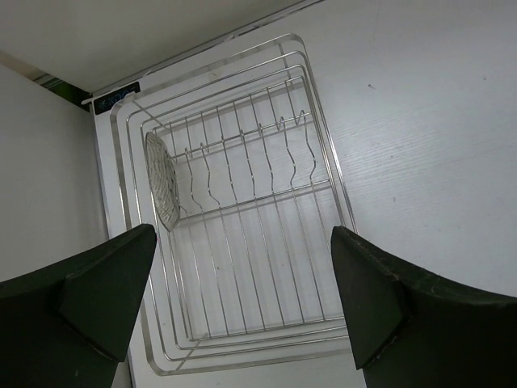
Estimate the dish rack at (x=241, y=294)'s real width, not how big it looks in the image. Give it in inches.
It's about 15 in across.
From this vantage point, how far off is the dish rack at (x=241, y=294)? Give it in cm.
The dish rack at (x=241, y=294) sits about 51 cm away.
